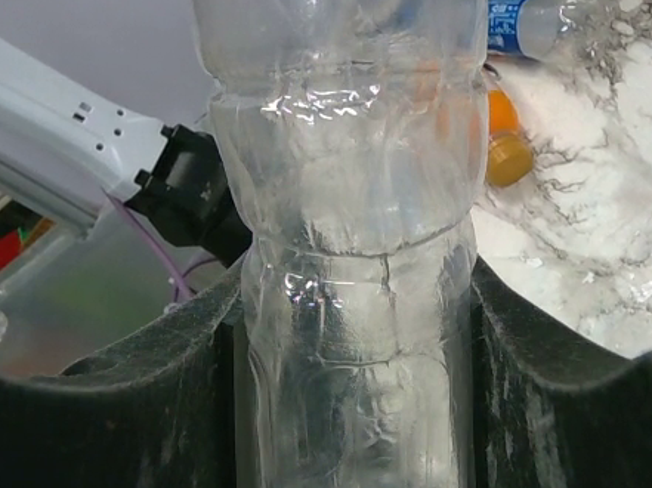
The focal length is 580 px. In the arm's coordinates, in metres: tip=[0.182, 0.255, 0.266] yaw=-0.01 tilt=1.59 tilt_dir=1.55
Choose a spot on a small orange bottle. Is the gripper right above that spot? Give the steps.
Small orange bottle: at (510, 161)
Spot straight below the gripper: (613, 477)
Offset right in the picture ≈ -0.016 m
Offset up in the picture ≈ 0.214 m
Picture right, in the arm's axes = (cos(yaw), sin(yaw)) = (cos(-0.01), sin(-0.01)) = (1.000, -0.010)
Picture up, in the arm's axes = (-sin(yaw), cos(yaw)) = (0.010, 1.000)
Move = offset right × picture right + offset up × picture up = -0.016 × (1.000, -0.010) + 0.214 × (0.010, 1.000) = (-0.014, 0.214) m
Goal = tip + move = (0.182, 0.255) + (-0.014, 0.214) = (0.168, 0.469) m
Distance to move = √((-0.014)² + 0.214²) = 0.214 m
Lined up (within 0.02 m)? 0.214 ≥ 0.02, so no
